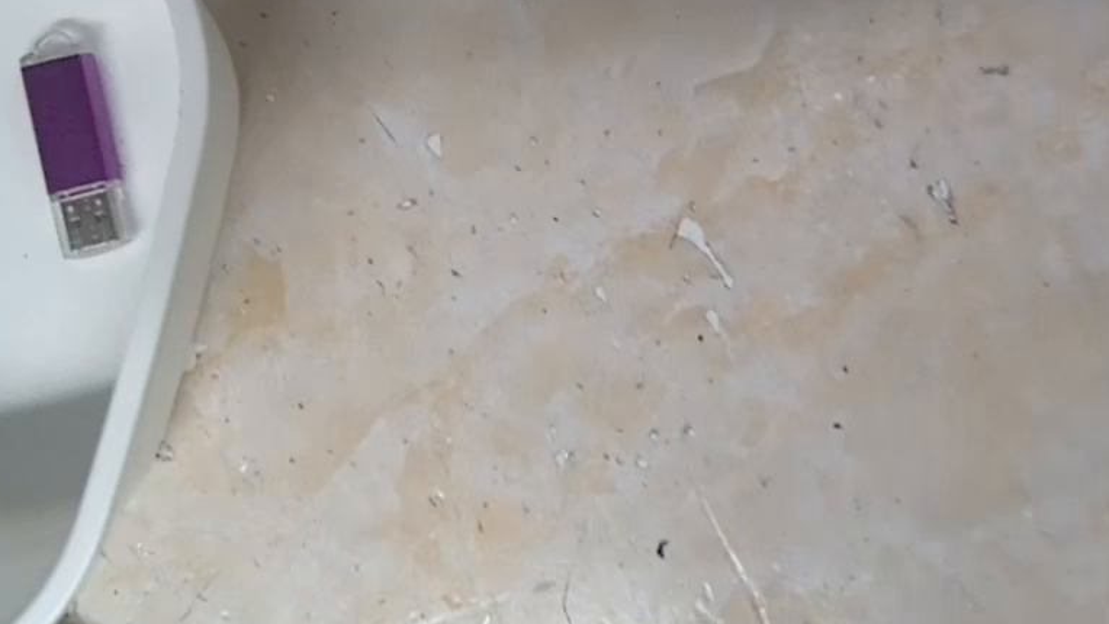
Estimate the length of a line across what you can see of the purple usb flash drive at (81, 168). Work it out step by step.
True span: about 5.4 cm
Edge pixels: (52, 31), (99, 251)
Span in the image = sqrt((99 - 52)^2 + (251 - 31)^2) = 225 px
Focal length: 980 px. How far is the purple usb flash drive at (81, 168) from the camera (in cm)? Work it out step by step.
Distance = focal length * true span / span in the image = 980 * 5.4 / 225 = 23.5 cm
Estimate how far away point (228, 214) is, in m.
0.253
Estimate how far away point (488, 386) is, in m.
0.254
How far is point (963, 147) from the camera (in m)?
0.257
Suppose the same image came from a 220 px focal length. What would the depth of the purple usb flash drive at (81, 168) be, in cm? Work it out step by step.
Distance = focal length * true span / span in the image = 220 * 5.4 / 225 = 5.3 cm
